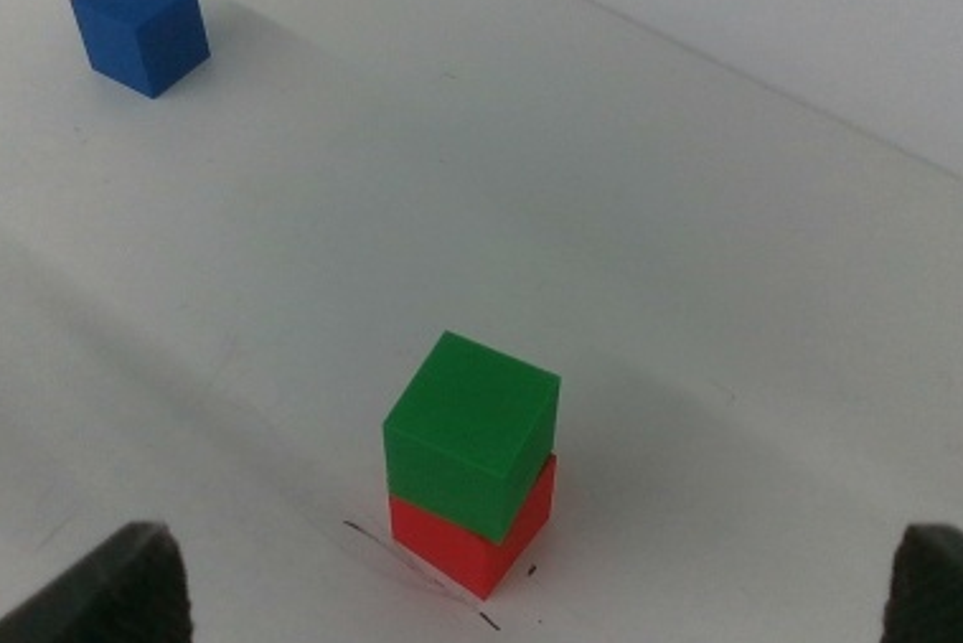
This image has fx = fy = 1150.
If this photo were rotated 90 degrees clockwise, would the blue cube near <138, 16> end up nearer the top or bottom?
top
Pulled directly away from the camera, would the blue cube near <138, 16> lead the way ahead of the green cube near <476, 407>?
yes
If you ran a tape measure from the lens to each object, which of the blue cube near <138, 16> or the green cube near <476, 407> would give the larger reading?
the blue cube
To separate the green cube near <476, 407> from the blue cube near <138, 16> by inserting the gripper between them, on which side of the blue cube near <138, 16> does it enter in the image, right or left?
right
